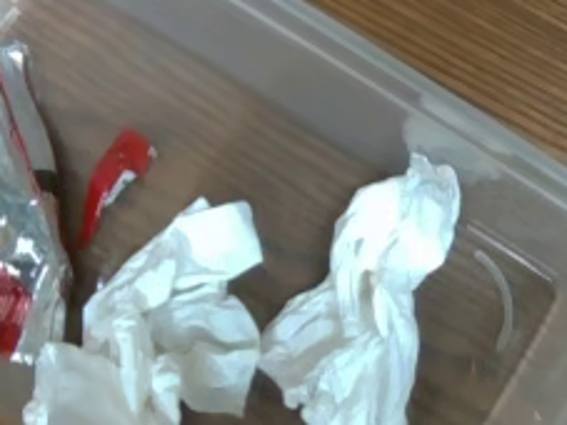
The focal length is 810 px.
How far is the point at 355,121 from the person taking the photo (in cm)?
29.2

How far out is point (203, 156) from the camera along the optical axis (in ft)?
1.082

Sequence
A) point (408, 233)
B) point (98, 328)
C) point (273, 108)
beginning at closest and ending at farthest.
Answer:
point (408, 233) → point (98, 328) → point (273, 108)

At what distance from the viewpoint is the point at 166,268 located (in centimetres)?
30.5

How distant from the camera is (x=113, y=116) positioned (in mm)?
340

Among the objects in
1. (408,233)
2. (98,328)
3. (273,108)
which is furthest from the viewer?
(273,108)

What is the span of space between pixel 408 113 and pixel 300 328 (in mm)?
100

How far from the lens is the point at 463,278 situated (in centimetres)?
30.5

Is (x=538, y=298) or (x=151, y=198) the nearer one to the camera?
(x=538, y=298)

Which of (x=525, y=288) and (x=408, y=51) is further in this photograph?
(x=408, y=51)

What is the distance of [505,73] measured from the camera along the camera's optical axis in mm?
315

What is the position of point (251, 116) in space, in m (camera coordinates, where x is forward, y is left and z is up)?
(0.328, 0.012, 0.037)

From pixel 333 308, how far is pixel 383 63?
102mm

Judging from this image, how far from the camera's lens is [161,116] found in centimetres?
33.6

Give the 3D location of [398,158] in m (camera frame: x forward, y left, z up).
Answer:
(0.302, -0.043, 0.020)

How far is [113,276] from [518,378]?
0.531 ft

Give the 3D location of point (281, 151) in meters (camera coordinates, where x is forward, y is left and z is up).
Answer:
(0.324, 0.000, 0.023)

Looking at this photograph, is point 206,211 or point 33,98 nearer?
point 206,211

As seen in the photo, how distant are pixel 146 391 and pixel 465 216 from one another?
133mm

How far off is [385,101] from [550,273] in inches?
4.25

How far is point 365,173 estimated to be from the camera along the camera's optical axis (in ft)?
1.033

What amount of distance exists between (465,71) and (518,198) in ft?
0.314

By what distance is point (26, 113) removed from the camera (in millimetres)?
336
